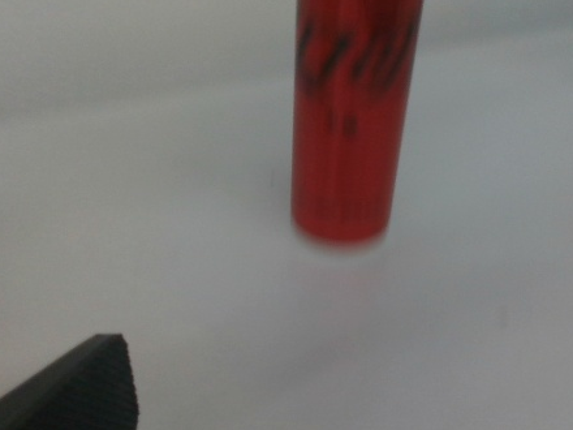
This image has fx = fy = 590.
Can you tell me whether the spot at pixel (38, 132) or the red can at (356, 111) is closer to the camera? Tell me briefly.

I'd say the red can at (356, 111).

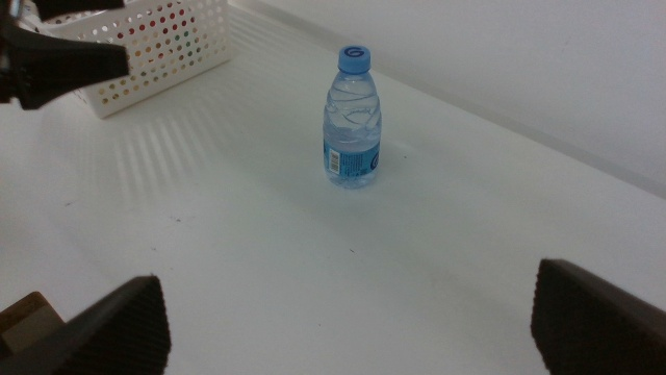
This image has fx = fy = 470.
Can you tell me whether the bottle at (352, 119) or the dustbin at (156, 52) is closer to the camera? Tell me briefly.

I'd say the bottle.

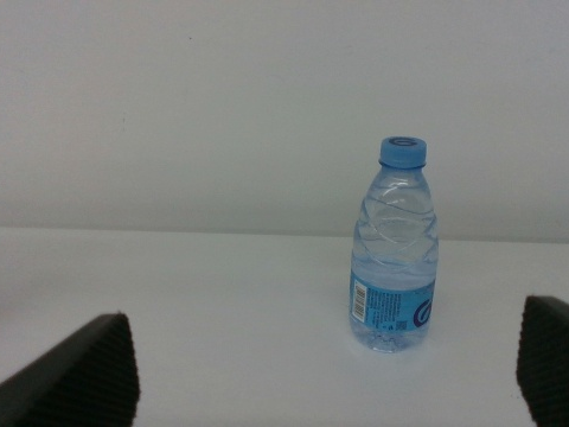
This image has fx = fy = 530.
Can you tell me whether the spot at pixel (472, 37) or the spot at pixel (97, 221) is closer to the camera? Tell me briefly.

I'd say the spot at pixel (472, 37).

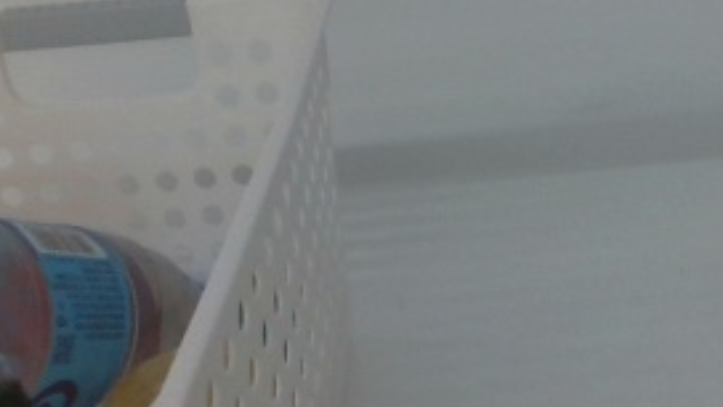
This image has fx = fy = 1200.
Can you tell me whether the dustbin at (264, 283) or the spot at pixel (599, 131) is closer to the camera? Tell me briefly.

I'd say the dustbin at (264, 283).

